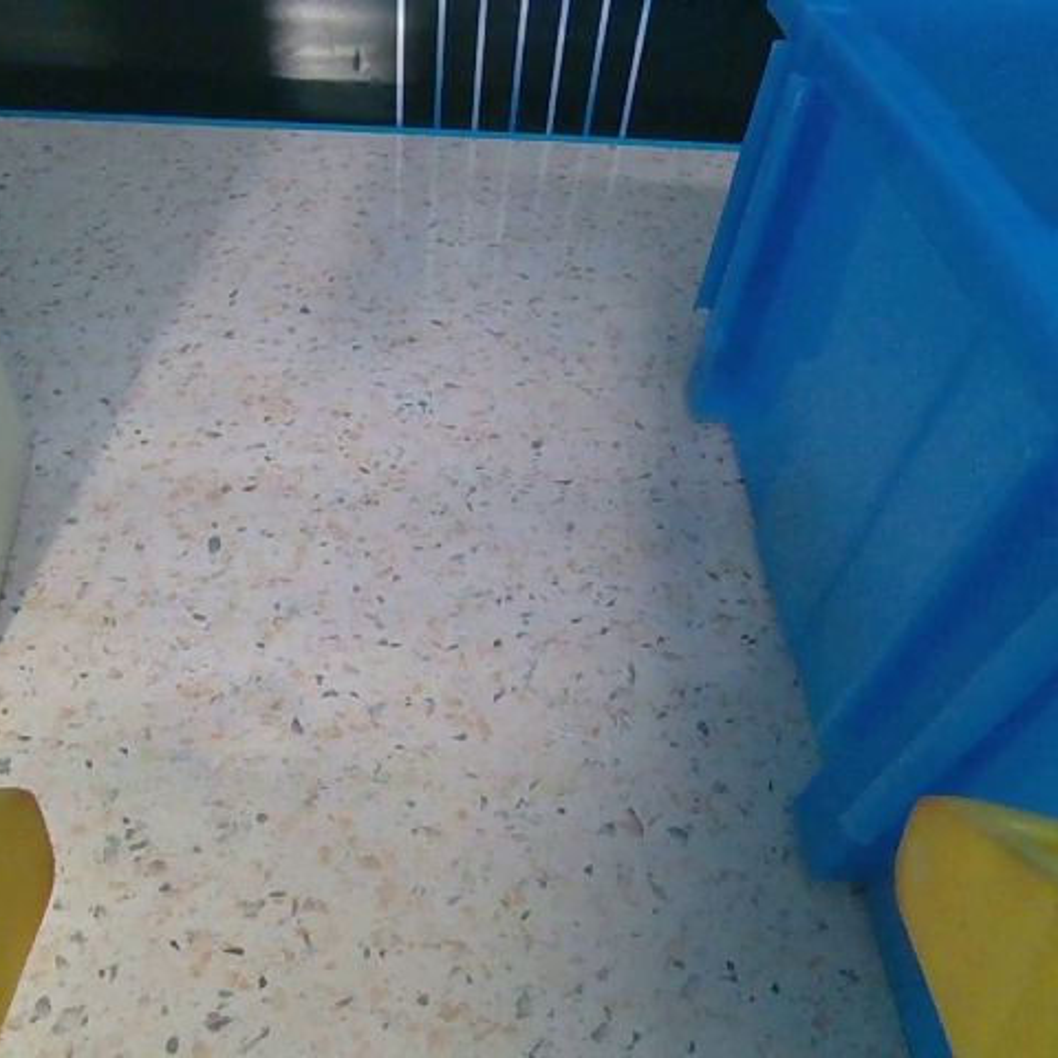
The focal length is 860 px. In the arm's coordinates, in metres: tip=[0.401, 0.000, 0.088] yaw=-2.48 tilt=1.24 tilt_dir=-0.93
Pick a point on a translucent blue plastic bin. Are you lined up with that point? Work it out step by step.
Translucent blue plastic bin: at (931, 364)
Spot straight below the gripper: (434, 1031)
Gap right in the picture: about 0.077 m
Gap up in the picture: about 0.081 m
Picture right, in the arm's axes = (cos(yaw), sin(yaw)) = (cos(-2.48), sin(-2.48)) = (-0.789, -0.614)
Picture up, in the arm's axes = (-sin(yaw), cos(yaw)) = (0.614, -0.789)
Move = gap right * picture right + gap up * picture up = 0.077 * (-0.789, -0.614) + 0.081 * (0.614, -0.789) = (-0.011, -0.111) m
New position = tip + move = (0.401, 0.000) + (-0.011, -0.111) = (0.390, -0.111) m
Distance to move = sqrt((-0.011)^2 + (-0.111)^2) = 0.112 m
Lined up (within 0.02 m)? 0.112 >= 0.02, so no
